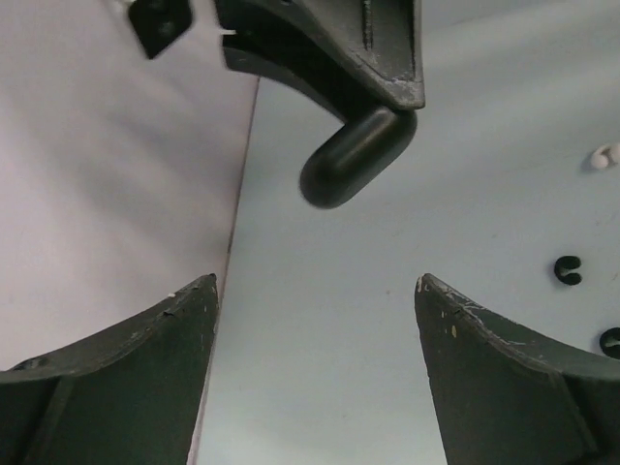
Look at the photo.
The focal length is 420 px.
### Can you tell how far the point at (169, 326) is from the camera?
0.104 m.

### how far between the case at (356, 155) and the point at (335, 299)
0.339 m.

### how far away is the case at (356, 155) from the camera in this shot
0.180 m.

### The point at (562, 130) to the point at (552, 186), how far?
0.059 m.

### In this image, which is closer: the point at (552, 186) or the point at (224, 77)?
The point at (552, 186).

